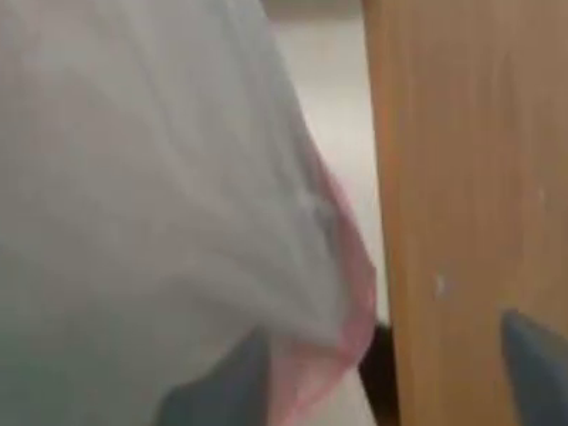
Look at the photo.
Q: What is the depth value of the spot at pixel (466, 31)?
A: About 40.3 centimeters
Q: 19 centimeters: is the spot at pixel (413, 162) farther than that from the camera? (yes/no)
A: Yes
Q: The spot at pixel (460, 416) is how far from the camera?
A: About 43.8 centimeters
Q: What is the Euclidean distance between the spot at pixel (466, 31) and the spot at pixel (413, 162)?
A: About 7.2 centimeters
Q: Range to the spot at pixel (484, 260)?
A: About 44.1 centimeters
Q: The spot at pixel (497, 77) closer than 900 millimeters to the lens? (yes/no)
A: Yes
